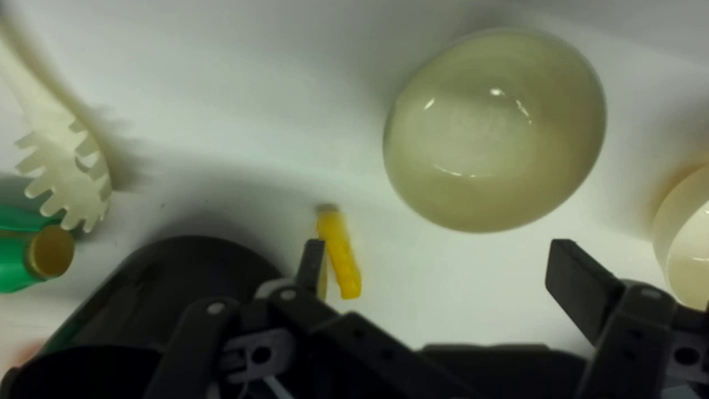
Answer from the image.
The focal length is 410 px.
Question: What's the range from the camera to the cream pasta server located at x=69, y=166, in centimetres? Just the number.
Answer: 19

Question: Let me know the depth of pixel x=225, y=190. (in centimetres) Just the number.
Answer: 21

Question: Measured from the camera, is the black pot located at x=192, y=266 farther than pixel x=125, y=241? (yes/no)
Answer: no

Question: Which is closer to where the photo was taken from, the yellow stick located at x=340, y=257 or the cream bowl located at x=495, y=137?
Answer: cream bowl

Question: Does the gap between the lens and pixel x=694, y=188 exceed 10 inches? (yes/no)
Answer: no

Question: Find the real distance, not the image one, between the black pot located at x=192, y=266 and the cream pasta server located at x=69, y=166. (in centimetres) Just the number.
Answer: 7

